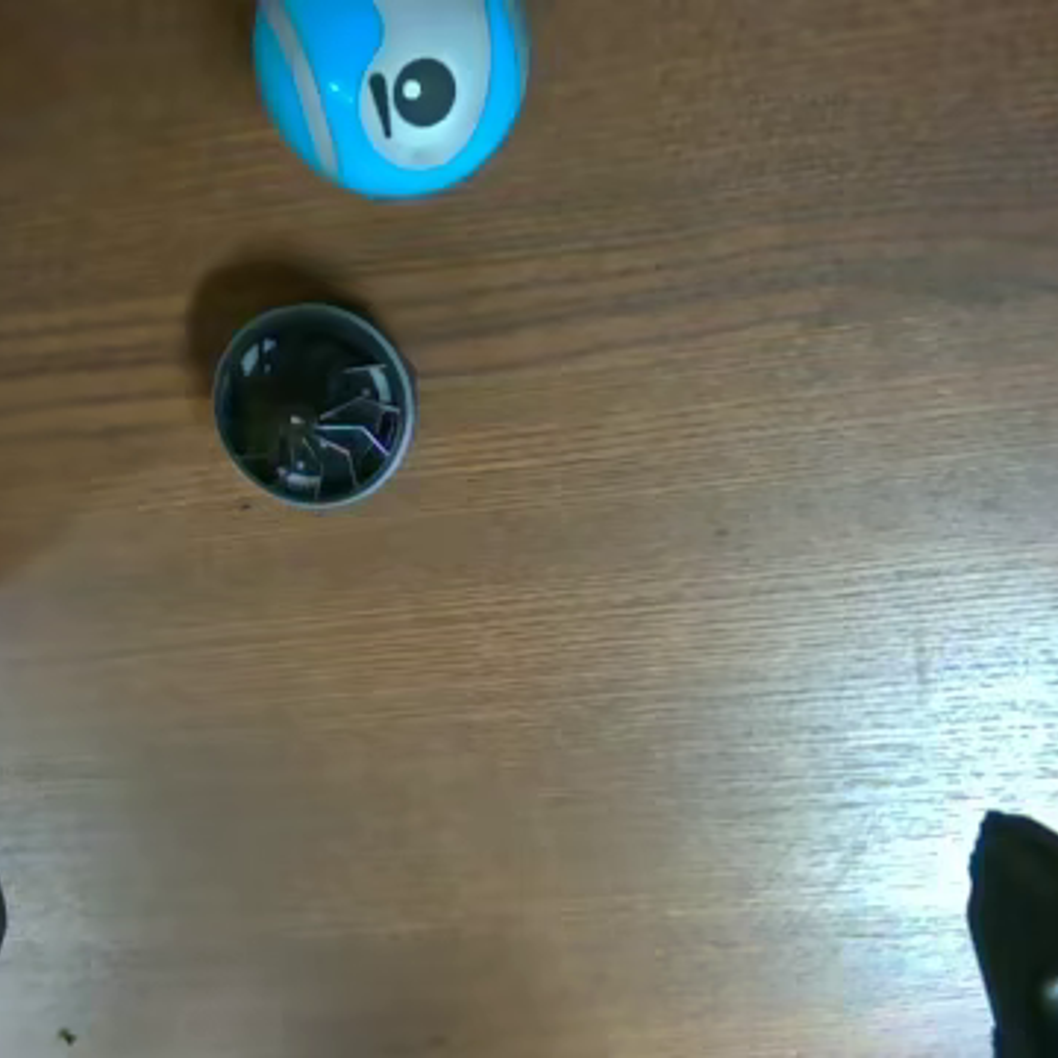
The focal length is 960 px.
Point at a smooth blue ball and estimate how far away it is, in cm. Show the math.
Location: (392, 74)
Edges: (265, 98), (521, 98)
Size in the image = 521 - 265 = 256 px
Real size ≈ 5.5 cm
Distance from the camera = focal length × real size / size in the image = 960 × 5.5 / 256 = 20.6 cm
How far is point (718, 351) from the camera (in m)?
0.256
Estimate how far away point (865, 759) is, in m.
0.286
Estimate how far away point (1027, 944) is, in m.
0.083
